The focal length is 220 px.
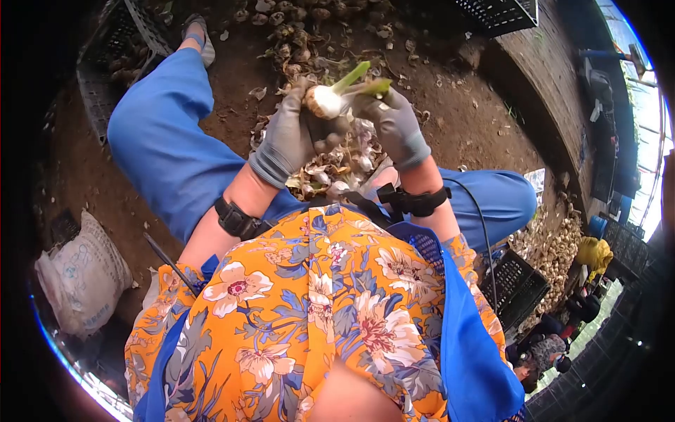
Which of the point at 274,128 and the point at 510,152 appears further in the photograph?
the point at 510,152

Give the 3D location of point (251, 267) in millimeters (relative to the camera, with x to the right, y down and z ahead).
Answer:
(-81, 53, 161)

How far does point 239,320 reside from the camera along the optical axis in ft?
0.432

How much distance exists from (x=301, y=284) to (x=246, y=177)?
168 mm

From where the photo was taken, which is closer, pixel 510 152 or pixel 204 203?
pixel 204 203

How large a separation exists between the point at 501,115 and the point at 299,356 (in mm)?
994

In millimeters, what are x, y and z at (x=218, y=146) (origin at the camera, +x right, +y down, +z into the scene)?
(-215, -94, 296)

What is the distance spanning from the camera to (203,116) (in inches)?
14.33

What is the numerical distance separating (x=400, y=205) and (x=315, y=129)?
0.179 m

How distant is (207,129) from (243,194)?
0.430 m

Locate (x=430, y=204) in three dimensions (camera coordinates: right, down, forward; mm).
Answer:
(118, 1, 304)

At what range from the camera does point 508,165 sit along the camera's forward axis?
0.776 meters

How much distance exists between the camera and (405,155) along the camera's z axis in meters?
0.289

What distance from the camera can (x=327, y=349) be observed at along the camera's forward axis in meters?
0.131

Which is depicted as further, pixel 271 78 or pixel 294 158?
pixel 271 78

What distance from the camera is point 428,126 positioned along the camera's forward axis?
25.20 inches

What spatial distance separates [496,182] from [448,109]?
1.315 ft

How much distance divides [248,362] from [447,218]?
1.032 ft

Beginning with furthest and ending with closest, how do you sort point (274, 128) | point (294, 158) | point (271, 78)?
point (271, 78) → point (294, 158) → point (274, 128)

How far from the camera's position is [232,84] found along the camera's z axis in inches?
19.41

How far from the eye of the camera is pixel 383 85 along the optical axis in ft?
0.836

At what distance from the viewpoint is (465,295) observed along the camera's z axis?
0.573ft

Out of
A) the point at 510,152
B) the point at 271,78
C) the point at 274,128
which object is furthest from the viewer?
the point at 510,152
